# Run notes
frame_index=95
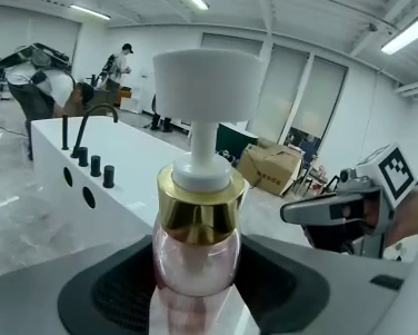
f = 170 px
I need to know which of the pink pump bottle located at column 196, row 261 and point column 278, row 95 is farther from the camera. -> Point column 278, row 95.
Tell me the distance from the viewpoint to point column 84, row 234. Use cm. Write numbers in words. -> Eighty-one centimetres.
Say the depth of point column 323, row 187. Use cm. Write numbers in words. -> Two hundred twenty-two centimetres.
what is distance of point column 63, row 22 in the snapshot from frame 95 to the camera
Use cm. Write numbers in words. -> Two hundred eighty centimetres.
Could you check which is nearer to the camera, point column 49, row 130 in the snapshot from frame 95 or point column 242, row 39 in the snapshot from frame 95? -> Point column 49, row 130 in the snapshot from frame 95.
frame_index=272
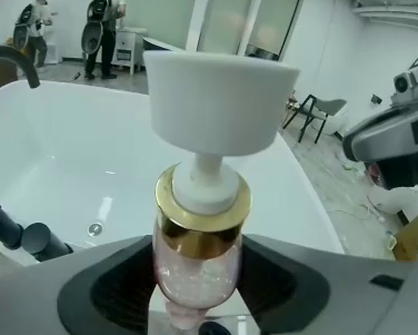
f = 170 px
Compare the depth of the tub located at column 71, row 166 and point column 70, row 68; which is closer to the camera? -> The tub located at column 71, row 166.
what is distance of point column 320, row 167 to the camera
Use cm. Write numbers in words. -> Two hundred ten centimetres.
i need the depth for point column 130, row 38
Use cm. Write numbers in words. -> Two hundred thirteen centimetres.
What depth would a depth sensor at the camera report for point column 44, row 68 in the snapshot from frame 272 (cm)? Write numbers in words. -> Two hundred three centimetres.
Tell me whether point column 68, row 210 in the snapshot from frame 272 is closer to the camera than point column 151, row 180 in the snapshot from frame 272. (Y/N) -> Y.
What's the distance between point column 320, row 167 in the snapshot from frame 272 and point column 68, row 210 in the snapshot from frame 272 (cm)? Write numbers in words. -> Two hundred sixty-three centimetres.
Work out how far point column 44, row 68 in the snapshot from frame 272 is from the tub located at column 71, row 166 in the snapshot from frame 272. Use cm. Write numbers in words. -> Three hundred twenty-seven centimetres.
